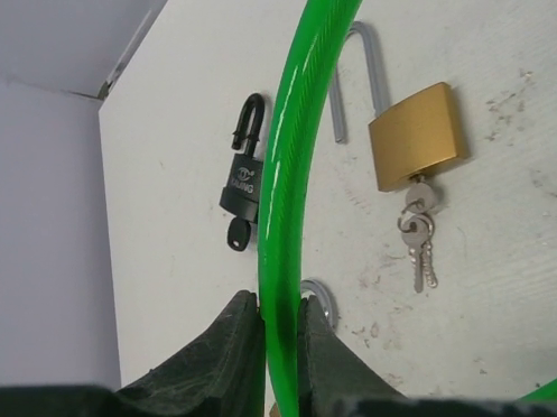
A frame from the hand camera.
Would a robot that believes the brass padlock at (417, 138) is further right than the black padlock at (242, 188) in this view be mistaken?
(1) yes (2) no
(2) no
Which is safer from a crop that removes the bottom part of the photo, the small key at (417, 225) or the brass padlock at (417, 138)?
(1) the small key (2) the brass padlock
(2) the brass padlock
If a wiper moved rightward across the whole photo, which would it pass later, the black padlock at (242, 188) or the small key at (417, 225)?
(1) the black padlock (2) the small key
(2) the small key
